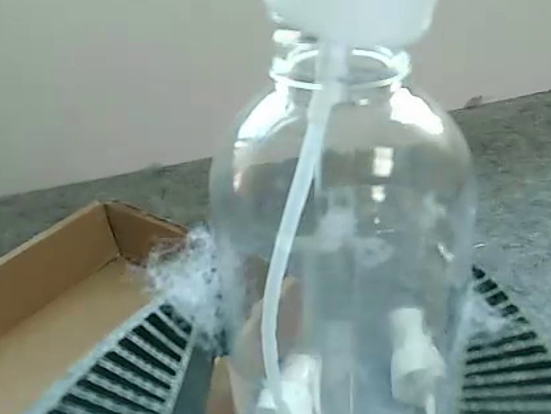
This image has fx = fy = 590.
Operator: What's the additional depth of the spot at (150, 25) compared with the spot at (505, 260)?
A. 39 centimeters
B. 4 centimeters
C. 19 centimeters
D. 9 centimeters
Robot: D
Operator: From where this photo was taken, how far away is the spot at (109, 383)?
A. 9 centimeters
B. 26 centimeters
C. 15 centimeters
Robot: A
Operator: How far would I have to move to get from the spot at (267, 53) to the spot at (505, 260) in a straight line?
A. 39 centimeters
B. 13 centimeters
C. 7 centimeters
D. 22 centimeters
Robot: D
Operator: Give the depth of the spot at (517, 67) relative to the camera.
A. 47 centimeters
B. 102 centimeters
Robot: A
